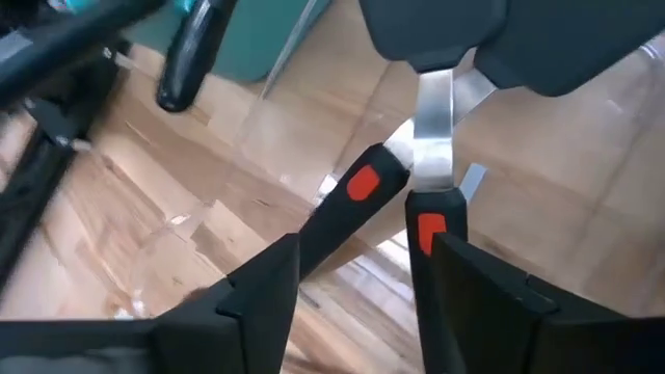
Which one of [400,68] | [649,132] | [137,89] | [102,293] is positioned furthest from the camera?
[137,89]

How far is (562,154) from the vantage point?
182 mm

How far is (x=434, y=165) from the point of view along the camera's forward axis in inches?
5.84

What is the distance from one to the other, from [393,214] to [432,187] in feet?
0.240

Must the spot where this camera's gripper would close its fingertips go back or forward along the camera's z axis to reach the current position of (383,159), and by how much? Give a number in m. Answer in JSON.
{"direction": "forward", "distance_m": 0.054}

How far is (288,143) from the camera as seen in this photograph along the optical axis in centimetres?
26.4

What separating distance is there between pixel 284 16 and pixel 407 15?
12.1 cm

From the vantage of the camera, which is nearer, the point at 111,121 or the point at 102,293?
the point at 102,293

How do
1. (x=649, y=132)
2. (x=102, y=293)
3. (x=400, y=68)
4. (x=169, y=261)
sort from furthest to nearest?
(x=102, y=293)
(x=169, y=261)
(x=400, y=68)
(x=649, y=132)

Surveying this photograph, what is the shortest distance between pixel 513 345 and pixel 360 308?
0.526 feet

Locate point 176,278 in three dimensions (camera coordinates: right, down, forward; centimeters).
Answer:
(-14.2, 8.0, 29.2)

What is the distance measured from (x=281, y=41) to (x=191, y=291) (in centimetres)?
21.7

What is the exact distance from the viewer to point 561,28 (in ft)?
0.428

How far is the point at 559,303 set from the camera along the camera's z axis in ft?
0.202

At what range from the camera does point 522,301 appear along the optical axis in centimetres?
6.3

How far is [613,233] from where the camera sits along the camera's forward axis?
0.167 meters

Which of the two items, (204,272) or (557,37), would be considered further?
(204,272)

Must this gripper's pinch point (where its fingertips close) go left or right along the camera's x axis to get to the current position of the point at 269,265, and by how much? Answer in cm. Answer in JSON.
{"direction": "left", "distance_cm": 2.7}

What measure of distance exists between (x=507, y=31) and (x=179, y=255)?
11.46 inches

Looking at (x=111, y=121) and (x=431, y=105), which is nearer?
(x=431, y=105)

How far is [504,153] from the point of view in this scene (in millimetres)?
195

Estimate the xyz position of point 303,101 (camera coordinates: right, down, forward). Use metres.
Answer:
(-0.028, -0.068, 0.265)

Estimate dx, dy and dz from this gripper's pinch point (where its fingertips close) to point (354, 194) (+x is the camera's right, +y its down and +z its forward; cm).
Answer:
(-0.3, -1.5, 6.1)

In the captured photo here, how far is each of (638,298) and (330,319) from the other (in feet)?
0.543

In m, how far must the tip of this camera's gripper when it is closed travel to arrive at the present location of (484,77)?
0.101

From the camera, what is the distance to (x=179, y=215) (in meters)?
0.304

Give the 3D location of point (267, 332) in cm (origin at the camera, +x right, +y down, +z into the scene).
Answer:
(-1.5, 3.2, 7.3)
